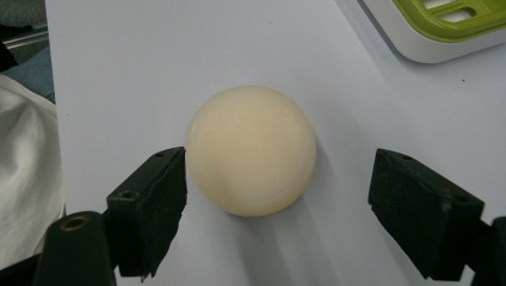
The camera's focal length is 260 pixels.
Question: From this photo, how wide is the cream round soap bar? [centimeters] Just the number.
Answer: 6.5

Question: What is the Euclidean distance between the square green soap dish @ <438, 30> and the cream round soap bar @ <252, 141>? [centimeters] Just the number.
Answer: 12.5

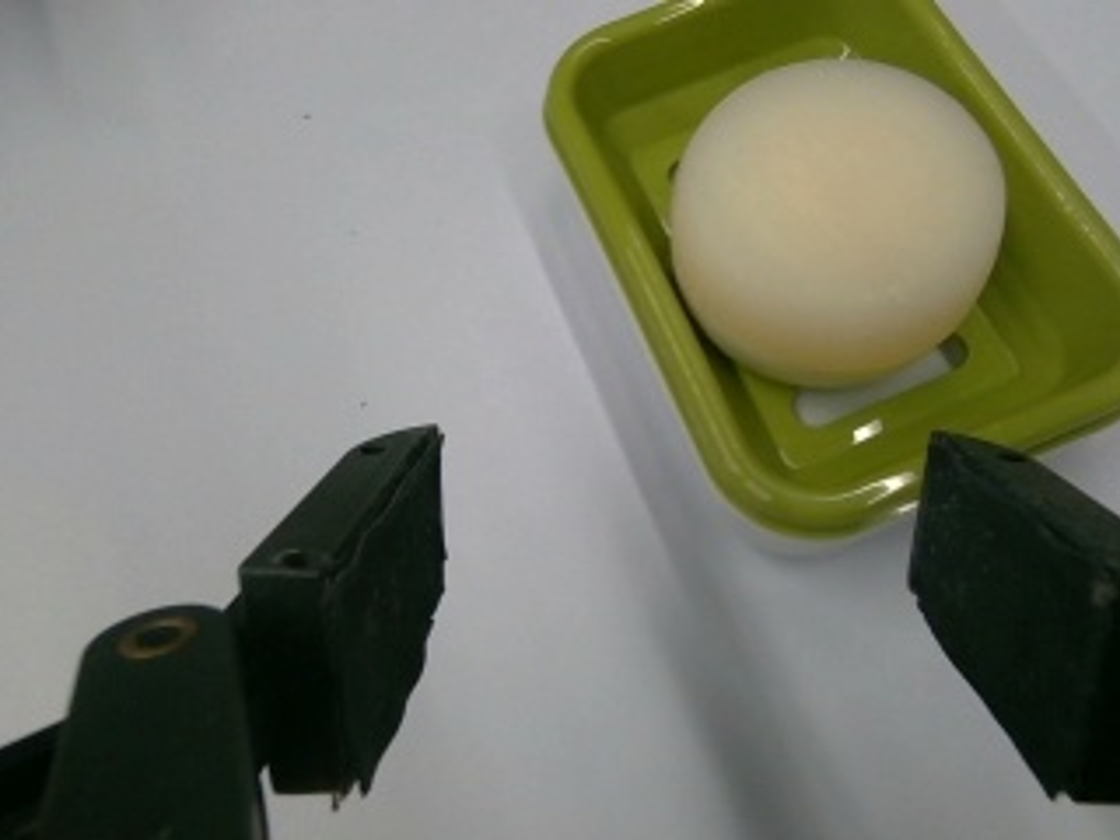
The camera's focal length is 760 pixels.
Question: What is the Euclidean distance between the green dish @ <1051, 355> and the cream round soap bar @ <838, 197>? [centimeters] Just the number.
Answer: 6.2

